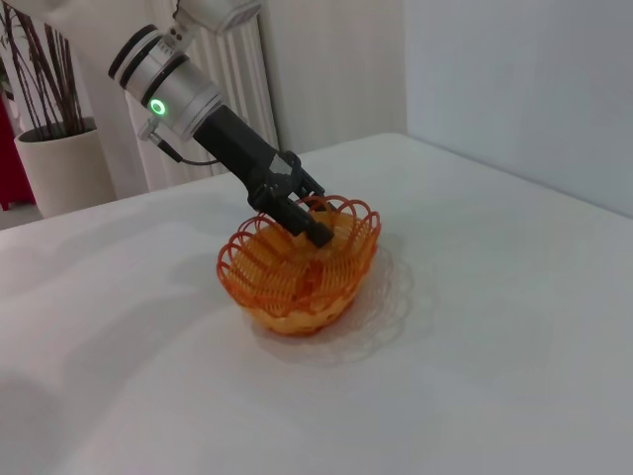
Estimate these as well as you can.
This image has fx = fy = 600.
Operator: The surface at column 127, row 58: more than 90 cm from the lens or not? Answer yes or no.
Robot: No
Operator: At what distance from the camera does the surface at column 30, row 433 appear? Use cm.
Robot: Approximately 37.5 cm
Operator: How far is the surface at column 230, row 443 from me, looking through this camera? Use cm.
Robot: Approximately 34.4 cm
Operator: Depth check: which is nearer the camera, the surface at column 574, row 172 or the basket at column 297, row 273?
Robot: The basket at column 297, row 273
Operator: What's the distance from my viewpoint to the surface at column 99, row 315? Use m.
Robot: Approximately 0.498 m
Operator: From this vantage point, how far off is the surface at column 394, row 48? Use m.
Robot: Approximately 1.212 m
